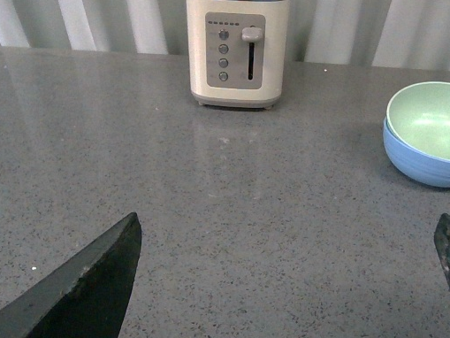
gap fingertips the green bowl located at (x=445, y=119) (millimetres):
444
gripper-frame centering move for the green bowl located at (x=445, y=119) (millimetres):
right: 248 / down: 126
